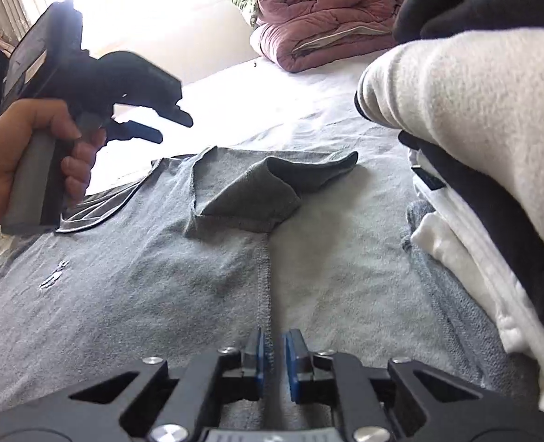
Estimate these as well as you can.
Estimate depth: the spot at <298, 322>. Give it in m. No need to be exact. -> Depth: 0.18 m.
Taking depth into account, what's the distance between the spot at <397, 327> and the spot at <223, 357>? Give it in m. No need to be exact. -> Around 0.10 m, point to point.
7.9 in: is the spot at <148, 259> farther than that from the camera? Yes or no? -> yes
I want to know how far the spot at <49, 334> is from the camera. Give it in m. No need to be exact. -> The depth is 0.24 m.
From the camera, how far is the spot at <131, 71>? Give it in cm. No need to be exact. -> About 23 cm.
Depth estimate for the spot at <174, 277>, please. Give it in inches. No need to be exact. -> That's 9 in.
